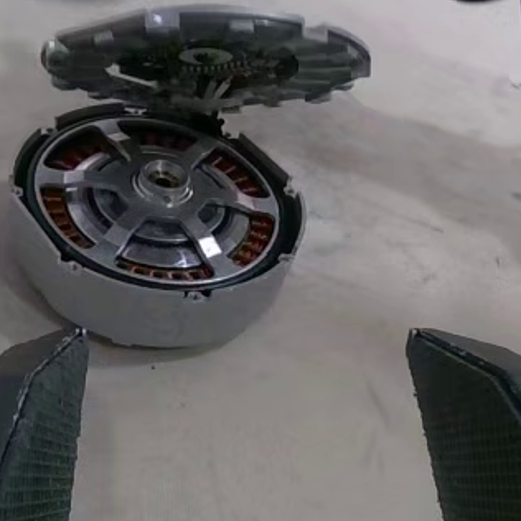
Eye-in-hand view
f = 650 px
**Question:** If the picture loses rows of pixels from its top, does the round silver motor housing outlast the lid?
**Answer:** Yes

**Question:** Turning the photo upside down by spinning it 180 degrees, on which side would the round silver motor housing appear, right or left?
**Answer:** Right

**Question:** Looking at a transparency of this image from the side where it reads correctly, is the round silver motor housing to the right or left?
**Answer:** Left

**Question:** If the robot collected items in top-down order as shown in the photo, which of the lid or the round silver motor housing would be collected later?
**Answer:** The round silver motor housing

